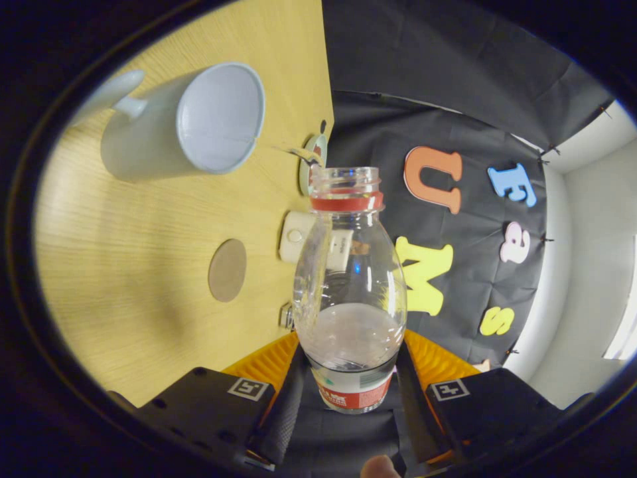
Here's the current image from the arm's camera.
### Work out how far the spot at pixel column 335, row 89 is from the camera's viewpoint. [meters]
It's roughly 0.820 m from the lens.

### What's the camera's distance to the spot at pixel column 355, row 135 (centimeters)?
I'd say 85.6 cm.

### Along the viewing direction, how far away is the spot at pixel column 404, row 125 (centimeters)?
Roughly 85.1 cm from the viewpoint.

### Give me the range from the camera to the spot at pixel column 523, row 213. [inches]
I'd say 33.0 in.

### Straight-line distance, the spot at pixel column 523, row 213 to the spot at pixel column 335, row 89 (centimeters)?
Around 130.9 cm.

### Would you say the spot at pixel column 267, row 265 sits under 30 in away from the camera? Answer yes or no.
yes

